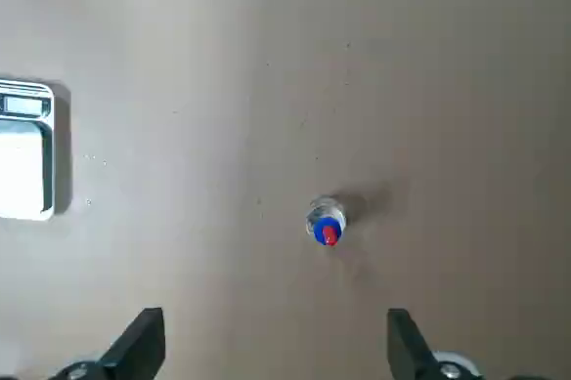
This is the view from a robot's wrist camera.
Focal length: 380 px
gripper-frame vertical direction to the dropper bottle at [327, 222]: down
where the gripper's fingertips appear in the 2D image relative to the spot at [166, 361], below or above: above
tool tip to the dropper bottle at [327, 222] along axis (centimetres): 32.5
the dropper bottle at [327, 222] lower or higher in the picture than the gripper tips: higher
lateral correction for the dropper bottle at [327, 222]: right
